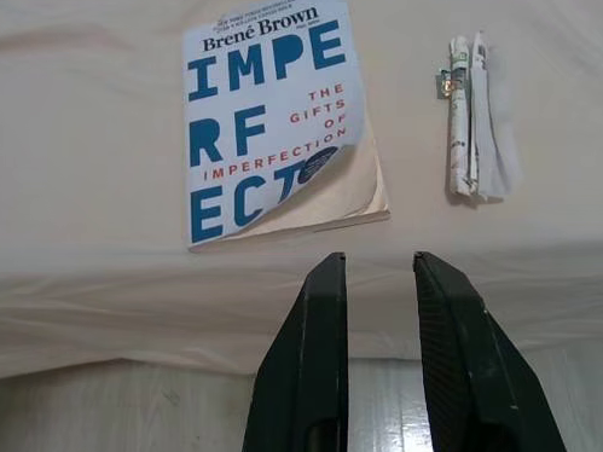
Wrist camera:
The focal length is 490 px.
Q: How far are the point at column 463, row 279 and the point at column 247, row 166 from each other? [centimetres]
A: about 15.5 centimetres
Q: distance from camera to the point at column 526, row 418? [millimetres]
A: about 64 millimetres
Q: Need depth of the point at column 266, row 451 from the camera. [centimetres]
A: about 6.4 centimetres
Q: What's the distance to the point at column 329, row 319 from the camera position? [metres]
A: about 0.082 metres
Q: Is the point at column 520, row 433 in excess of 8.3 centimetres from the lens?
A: no
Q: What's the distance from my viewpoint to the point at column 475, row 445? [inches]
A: about 2.7 inches
